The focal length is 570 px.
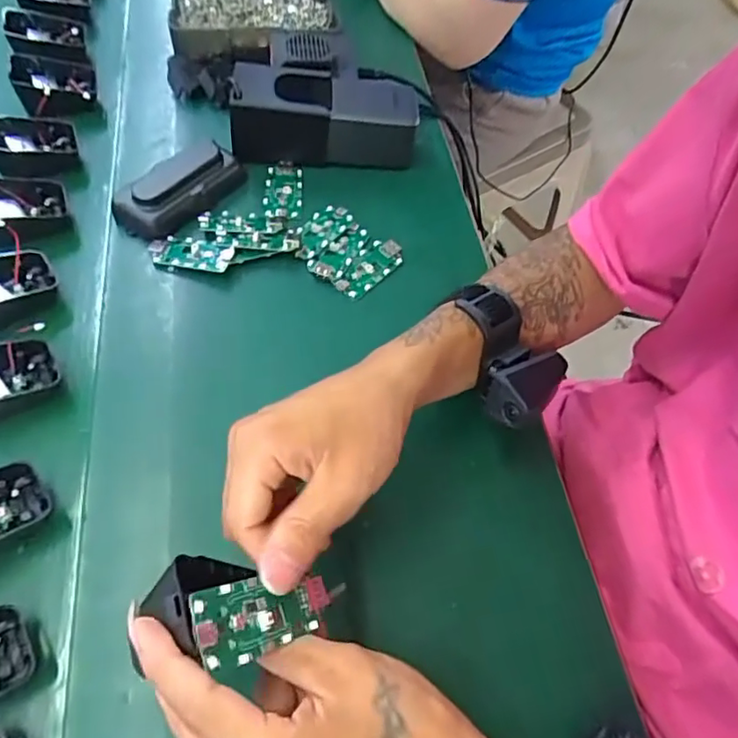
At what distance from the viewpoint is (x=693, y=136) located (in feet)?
1.035

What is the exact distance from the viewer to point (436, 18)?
64.3cm

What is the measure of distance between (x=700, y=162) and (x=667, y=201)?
0.091 feet

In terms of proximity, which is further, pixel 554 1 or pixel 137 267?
pixel 554 1

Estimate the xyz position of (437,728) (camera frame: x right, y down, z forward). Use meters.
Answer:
(0.028, 0.146, 0.233)

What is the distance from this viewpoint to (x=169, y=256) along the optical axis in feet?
1.434

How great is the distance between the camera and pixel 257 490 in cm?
25.9

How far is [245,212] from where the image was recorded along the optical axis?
1.544 feet

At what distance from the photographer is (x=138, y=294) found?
431 mm

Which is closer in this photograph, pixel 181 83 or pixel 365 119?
pixel 365 119

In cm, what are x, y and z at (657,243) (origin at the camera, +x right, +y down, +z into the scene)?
(17.6, -7.6, 35.0)

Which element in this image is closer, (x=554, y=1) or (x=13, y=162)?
(x=13, y=162)

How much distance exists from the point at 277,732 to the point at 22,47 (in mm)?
610

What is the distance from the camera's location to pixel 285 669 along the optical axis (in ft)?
0.795

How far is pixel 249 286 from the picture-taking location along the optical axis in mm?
436

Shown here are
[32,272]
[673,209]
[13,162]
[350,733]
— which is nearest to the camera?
[350,733]

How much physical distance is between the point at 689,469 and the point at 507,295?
19.2cm

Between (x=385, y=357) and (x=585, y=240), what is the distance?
175mm

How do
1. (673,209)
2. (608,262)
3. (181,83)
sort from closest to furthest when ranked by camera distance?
1. (673,209)
2. (608,262)
3. (181,83)

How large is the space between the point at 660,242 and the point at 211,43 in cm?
44.0

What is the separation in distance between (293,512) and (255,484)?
0.071ft

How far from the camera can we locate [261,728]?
210mm

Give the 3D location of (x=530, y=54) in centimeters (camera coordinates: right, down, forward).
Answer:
(20.6, -40.2, 73.3)
